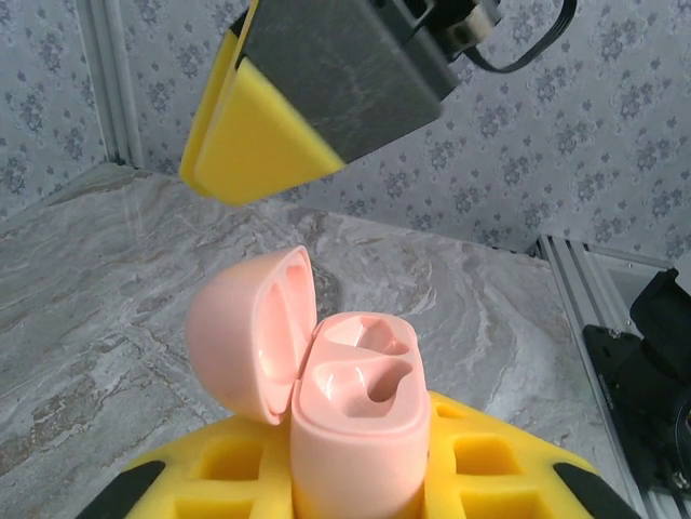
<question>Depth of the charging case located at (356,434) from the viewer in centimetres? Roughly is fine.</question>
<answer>Approx. 5 cm</answer>
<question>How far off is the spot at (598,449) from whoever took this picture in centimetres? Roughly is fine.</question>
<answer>Approx. 39 cm</answer>
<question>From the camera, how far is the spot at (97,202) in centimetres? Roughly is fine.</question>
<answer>Approx. 59 cm</answer>
